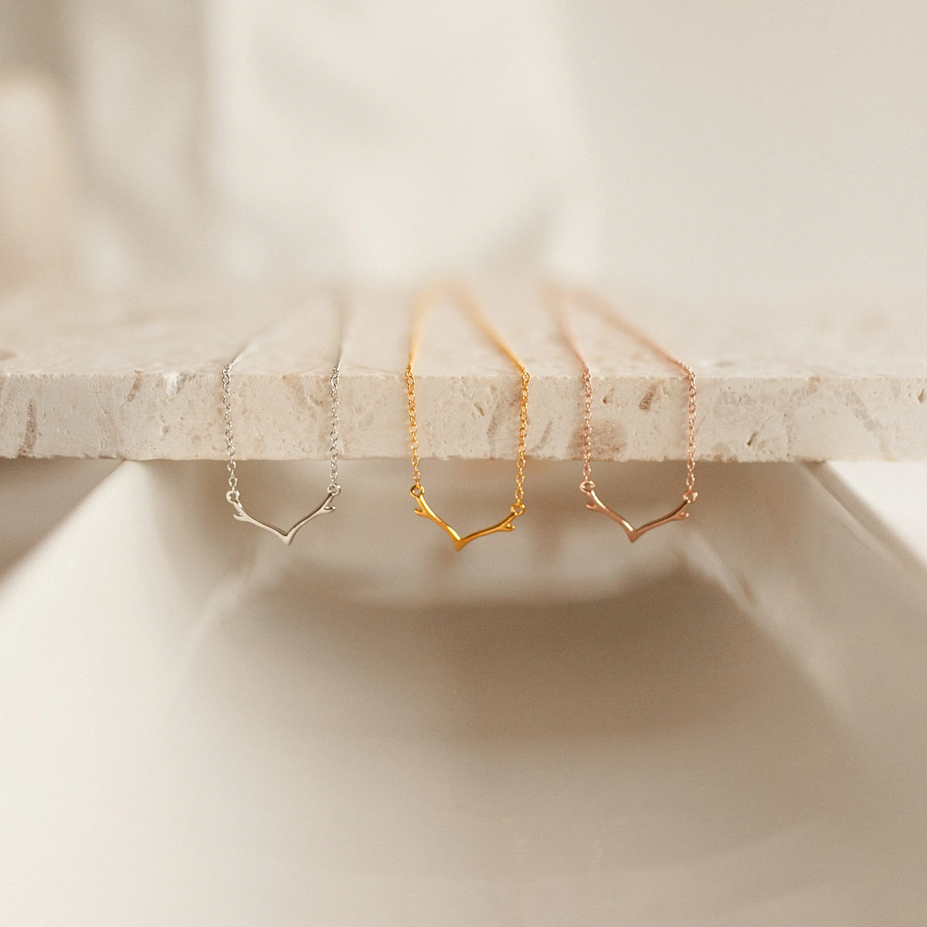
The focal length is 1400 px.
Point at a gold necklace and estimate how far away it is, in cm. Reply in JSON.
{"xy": [497, 340], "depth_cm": 34.7}
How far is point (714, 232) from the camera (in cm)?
45.7
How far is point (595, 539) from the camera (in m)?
0.360
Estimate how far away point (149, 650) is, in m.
0.298
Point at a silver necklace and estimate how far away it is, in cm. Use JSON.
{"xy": [232, 462], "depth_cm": 31.7}
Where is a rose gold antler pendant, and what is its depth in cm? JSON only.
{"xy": [628, 524], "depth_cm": 31.8}
